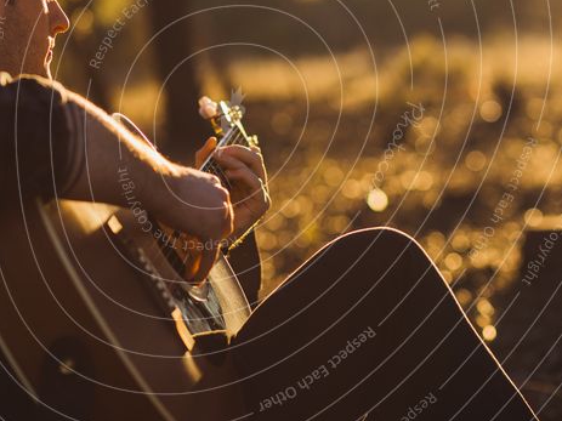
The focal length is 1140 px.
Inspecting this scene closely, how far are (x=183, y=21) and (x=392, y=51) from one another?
67.0 feet

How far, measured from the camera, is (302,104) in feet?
62.9

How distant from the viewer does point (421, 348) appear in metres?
2.78

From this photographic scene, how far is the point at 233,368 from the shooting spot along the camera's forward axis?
8.81ft

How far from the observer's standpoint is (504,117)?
14386 mm

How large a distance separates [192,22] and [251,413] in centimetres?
914

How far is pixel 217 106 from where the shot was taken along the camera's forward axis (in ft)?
11.2

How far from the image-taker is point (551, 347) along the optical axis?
5.06m

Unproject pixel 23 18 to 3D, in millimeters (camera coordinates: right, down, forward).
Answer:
(-600, -447, 2622)

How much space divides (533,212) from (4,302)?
631 cm

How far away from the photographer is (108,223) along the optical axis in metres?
2.57

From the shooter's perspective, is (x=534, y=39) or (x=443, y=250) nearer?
(x=443, y=250)

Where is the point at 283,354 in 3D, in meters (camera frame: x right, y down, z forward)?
(0.01, 0.34, 2.70)

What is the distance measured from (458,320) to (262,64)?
3117 centimetres

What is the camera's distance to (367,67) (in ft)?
88.2

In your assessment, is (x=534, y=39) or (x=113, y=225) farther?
(x=534, y=39)

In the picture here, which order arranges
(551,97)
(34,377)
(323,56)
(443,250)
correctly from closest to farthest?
(34,377)
(443,250)
(551,97)
(323,56)

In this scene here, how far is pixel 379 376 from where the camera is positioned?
2.76 metres

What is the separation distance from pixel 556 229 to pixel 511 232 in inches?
38.0

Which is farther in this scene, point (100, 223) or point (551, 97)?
point (551, 97)

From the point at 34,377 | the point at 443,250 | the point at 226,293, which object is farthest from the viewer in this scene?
the point at 443,250

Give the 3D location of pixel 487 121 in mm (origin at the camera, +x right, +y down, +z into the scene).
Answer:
(2555, -1100, 14231)

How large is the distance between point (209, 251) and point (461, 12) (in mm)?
45072
